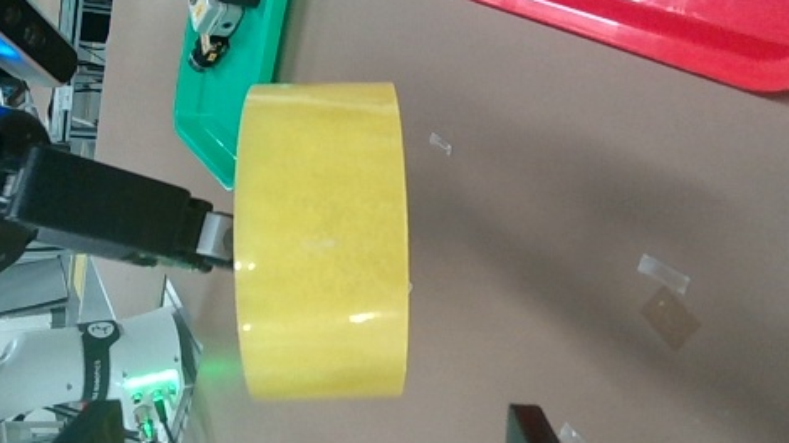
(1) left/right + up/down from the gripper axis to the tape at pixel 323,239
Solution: You'd move 0.3 cm left and 3.5 cm up.
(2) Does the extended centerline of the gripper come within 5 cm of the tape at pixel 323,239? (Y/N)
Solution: Y
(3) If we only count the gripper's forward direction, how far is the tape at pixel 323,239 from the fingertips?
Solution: About 5.6 cm, forward only.
